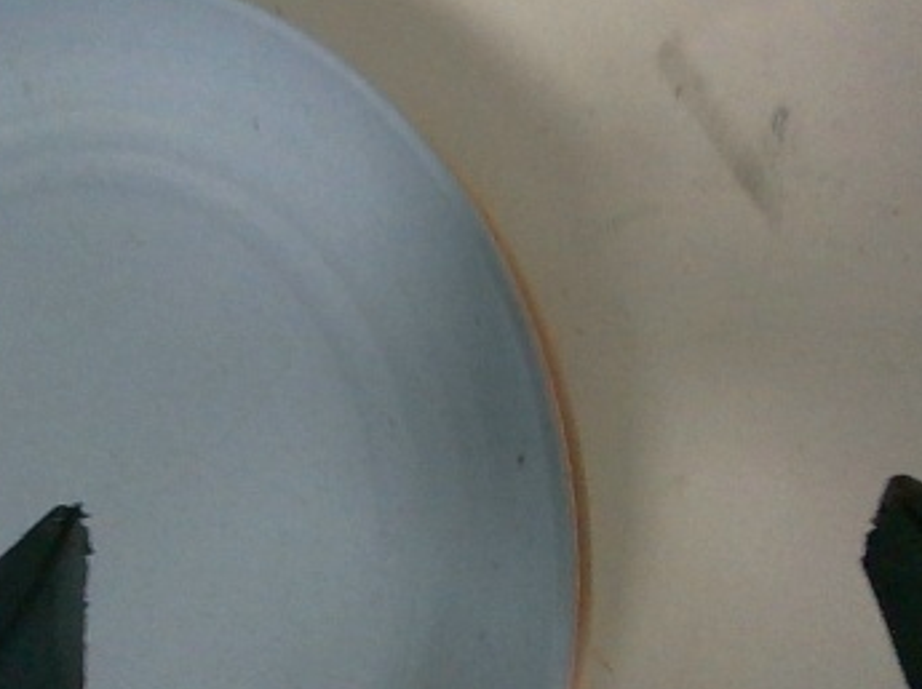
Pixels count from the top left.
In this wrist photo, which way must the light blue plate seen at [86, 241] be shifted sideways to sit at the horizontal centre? right
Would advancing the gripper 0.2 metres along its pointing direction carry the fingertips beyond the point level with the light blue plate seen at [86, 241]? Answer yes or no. yes
